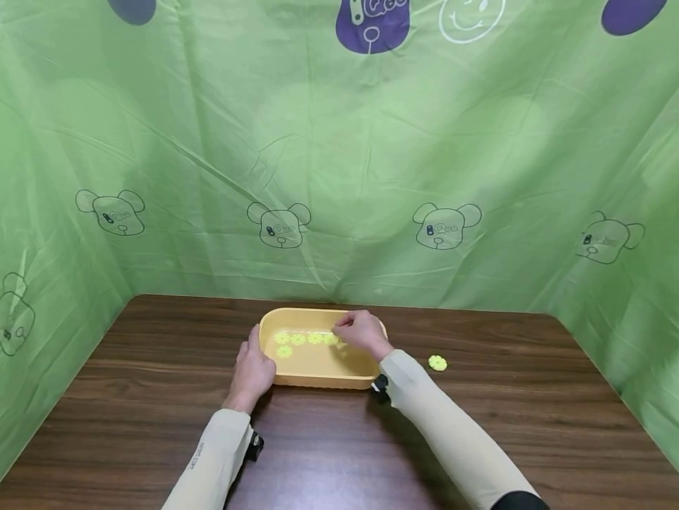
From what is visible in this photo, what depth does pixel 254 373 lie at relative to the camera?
506 millimetres

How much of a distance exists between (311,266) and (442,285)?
0.288m

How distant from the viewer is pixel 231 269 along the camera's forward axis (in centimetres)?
69.8

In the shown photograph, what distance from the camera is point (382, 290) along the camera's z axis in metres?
0.759

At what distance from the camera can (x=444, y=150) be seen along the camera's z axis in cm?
53.4

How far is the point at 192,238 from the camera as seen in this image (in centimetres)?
64.1

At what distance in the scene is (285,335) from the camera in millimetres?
674

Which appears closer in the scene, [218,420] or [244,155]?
[218,420]

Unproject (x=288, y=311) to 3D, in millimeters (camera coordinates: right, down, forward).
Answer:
(-105, 130, 671)

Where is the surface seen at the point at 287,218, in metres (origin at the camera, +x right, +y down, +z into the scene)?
(-0.099, -0.077, 0.624)

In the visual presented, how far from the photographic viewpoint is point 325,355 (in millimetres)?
649

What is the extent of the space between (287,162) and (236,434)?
45.9 cm

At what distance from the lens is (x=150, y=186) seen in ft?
1.859

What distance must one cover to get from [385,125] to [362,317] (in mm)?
352

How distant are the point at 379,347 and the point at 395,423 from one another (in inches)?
5.94

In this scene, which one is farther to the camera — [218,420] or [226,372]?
[226,372]

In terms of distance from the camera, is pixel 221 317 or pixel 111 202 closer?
pixel 111 202

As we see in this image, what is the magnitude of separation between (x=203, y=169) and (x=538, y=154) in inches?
21.62

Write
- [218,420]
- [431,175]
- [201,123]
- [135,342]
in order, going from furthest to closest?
[135,342] > [431,175] > [201,123] > [218,420]

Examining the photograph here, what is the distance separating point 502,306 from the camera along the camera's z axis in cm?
79.9

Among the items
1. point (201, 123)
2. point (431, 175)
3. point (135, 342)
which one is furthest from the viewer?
point (135, 342)

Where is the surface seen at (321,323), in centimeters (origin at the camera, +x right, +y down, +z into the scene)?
(-3.9, 16.2, 69.9)

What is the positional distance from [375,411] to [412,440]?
0.231 ft
